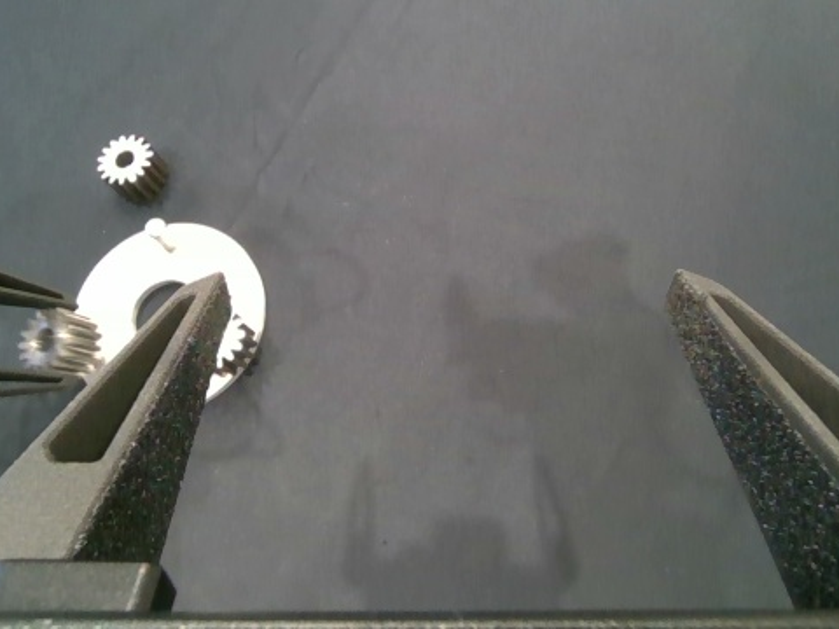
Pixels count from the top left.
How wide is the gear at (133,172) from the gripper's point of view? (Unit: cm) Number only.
5.0

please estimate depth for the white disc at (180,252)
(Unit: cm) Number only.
40.7

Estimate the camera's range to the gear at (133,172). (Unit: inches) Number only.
16.4

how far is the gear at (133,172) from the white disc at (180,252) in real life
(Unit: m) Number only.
0.072

